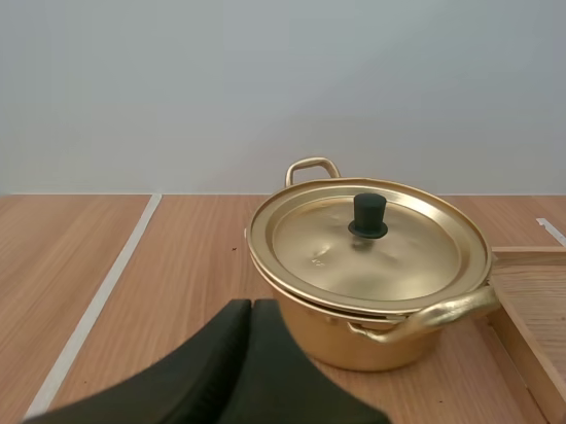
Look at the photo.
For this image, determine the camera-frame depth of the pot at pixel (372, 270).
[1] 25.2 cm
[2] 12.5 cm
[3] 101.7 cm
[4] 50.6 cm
1

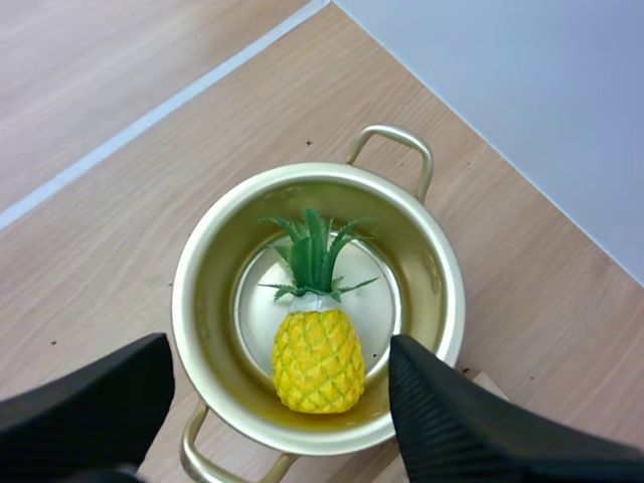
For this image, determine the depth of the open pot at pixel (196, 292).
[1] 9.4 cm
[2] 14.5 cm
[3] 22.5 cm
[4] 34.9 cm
3

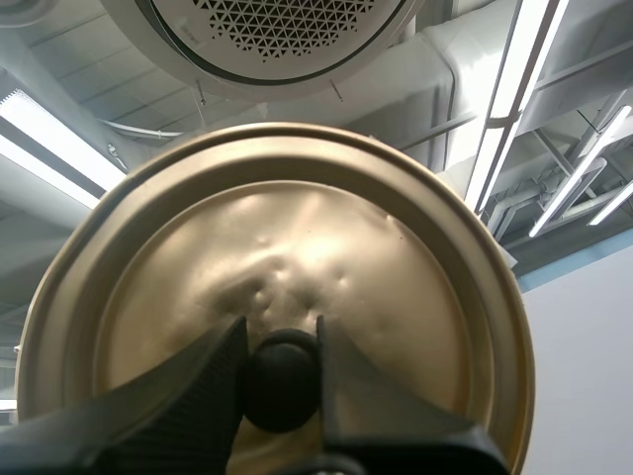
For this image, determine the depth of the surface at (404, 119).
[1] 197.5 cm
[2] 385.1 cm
1

